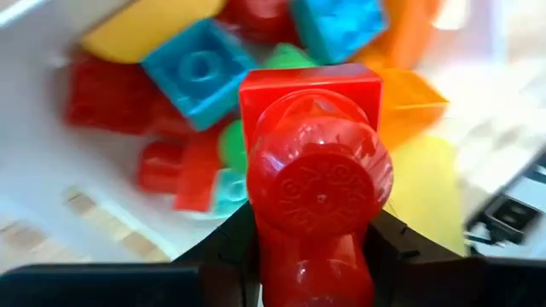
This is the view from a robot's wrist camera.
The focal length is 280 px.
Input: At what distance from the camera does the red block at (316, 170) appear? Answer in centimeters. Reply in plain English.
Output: The red block at (316, 170) has a depth from the camera of 5.7 centimeters.
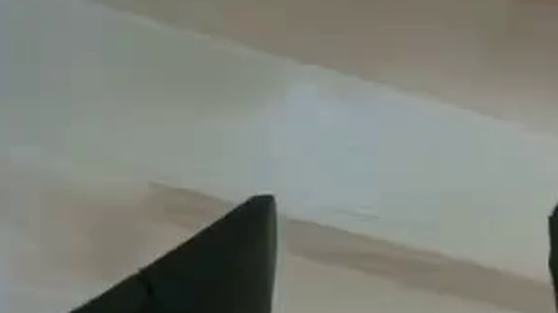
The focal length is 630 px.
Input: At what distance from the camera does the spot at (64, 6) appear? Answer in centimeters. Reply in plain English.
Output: The spot at (64, 6) has a depth from the camera of 16.3 centimeters.
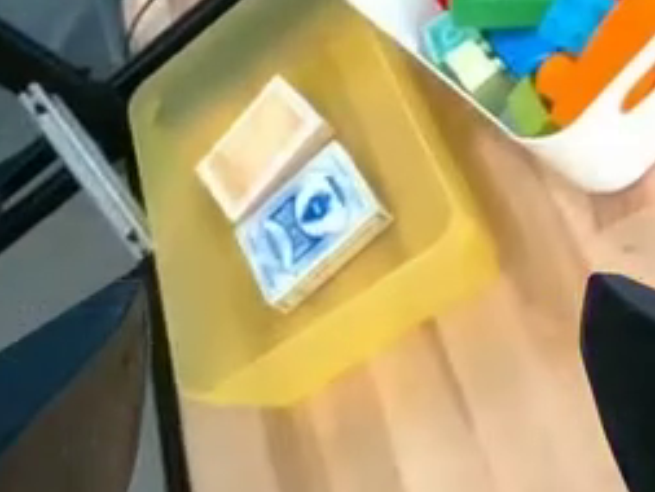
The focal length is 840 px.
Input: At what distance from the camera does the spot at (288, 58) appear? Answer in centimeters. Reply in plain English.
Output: The spot at (288, 58) has a depth from the camera of 59.2 centimeters.
